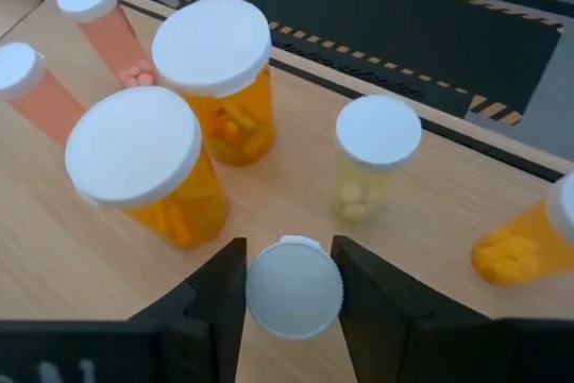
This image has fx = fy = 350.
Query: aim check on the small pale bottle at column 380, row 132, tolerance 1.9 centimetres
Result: no
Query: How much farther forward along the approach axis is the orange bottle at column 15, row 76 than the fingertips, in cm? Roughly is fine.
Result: 5 centimetres
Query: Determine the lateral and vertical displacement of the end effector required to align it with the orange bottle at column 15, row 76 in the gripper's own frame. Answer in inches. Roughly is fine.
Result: left by 4 inches; up by 2 inches
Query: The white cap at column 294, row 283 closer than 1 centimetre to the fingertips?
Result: no
